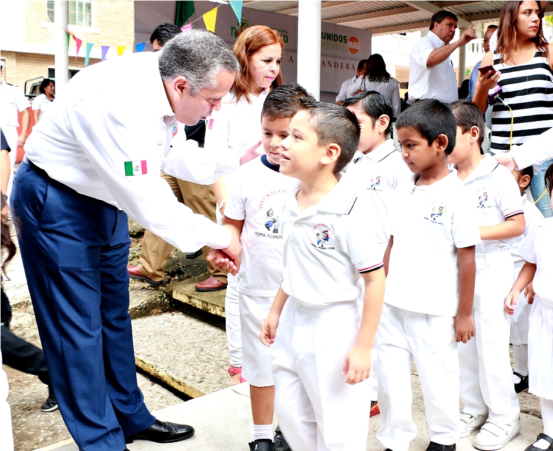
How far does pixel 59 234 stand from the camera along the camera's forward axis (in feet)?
7.15

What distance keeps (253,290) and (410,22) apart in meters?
11.6

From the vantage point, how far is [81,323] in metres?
2.24

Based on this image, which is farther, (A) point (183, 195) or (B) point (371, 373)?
(A) point (183, 195)

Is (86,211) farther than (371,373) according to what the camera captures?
Yes

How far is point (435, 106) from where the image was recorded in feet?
7.75

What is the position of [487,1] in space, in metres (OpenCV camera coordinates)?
(3.65, -3.88, 9.58)

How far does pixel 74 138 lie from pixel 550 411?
7.67ft

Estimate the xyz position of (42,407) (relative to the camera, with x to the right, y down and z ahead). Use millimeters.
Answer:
(-1377, 1068, 3252)

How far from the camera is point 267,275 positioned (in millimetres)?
2387

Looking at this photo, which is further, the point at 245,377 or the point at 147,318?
the point at 147,318

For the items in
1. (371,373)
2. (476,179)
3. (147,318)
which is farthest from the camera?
(147,318)

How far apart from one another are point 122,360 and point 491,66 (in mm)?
2721

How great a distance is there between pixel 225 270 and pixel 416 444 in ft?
3.91

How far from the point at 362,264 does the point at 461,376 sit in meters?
1.32

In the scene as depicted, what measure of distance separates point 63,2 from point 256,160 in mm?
7038

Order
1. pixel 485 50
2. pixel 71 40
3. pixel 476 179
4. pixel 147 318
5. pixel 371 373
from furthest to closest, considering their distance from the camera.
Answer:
pixel 71 40 > pixel 485 50 > pixel 147 318 > pixel 476 179 > pixel 371 373

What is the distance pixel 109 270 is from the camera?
2.44m

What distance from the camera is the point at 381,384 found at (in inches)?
95.0

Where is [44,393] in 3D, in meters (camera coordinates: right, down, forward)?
(-1.47, 1.07, 3.51)

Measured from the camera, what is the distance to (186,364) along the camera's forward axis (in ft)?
12.3

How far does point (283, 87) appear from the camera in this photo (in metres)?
2.45

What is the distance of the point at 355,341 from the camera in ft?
6.20
